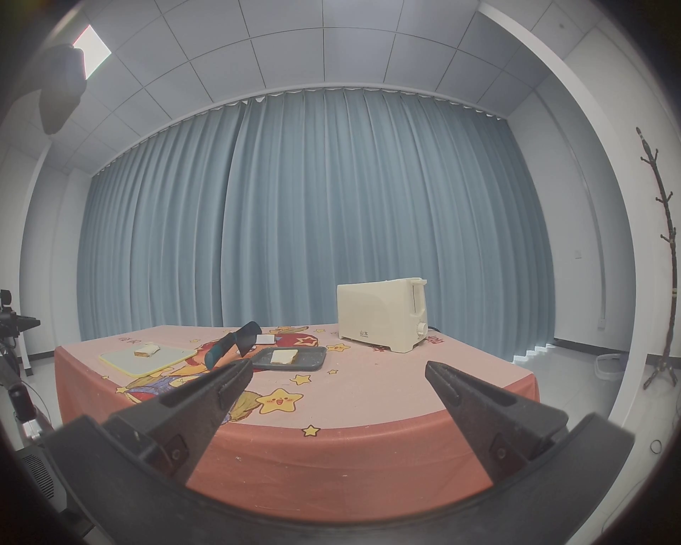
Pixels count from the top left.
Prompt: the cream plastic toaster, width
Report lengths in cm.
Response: 14.7

